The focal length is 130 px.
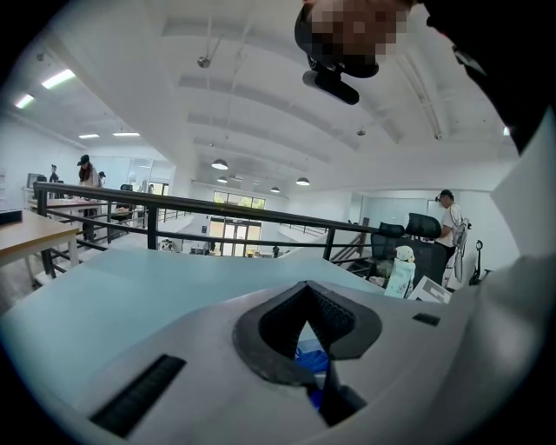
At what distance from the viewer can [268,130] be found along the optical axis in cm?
396.8

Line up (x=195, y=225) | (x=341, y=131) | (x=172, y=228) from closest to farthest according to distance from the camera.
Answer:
(x=341, y=131), (x=172, y=228), (x=195, y=225)

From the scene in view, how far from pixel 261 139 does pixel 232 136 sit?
1.07 m

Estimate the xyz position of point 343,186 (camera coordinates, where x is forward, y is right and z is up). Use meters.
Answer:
(4.562, 2.560, 1.191)

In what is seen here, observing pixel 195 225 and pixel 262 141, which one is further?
pixel 195 225

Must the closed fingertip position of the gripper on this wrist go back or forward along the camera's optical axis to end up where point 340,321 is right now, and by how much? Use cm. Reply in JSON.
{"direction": "back", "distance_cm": 5.6}

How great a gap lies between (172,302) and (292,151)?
553.3cm

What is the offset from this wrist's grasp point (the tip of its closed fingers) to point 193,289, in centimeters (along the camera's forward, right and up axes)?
(21.9, -26.0, -16.7)

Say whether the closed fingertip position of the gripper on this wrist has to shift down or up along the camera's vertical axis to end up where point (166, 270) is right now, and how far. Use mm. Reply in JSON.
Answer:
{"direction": "down", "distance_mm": 141}

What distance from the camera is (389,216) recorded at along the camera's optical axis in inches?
163.92

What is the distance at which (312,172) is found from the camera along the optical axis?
601.6 cm

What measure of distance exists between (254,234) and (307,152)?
5.18 m

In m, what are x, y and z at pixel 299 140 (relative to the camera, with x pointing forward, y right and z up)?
(4.291, 0.841, 2.807)

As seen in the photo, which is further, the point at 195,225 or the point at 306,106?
the point at 195,225

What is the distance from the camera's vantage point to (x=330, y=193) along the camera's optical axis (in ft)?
17.04

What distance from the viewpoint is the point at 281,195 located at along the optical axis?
7.09m

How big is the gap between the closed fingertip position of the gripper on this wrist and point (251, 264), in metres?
0.55

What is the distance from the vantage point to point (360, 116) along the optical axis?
96.99 inches

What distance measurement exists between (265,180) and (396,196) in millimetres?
6014

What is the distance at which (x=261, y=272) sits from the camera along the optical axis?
1.807 feet

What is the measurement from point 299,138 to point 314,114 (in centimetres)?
126.5

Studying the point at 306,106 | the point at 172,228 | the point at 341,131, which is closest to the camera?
the point at 306,106

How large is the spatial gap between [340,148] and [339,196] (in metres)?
1.86

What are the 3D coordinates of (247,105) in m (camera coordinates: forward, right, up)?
(2.872, -0.787, 3.064)

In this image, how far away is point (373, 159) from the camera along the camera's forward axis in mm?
3663

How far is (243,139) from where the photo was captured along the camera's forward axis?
14.378 ft

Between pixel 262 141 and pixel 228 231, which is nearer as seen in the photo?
pixel 262 141
